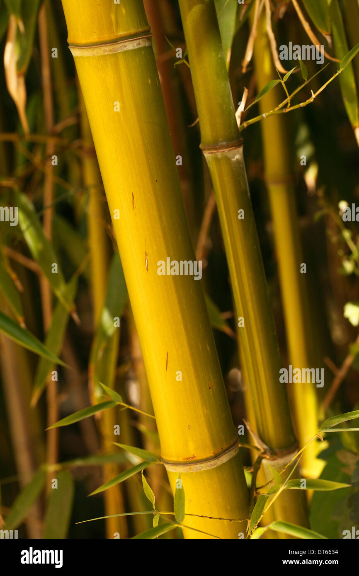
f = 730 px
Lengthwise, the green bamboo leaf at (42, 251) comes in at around 0.113 m.
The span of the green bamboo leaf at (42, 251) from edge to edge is 0.016 m.
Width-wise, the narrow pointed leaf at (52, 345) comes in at 0.014 m.
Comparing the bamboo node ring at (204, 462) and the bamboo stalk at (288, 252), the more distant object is the bamboo stalk.
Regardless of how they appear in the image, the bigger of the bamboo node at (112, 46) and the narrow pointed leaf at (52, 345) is the narrow pointed leaf.
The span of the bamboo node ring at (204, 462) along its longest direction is 0.041 m.
